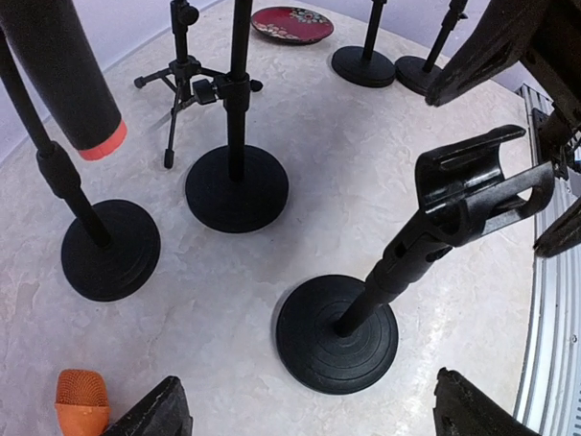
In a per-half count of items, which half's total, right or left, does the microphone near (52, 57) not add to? right
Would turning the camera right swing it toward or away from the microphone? away from
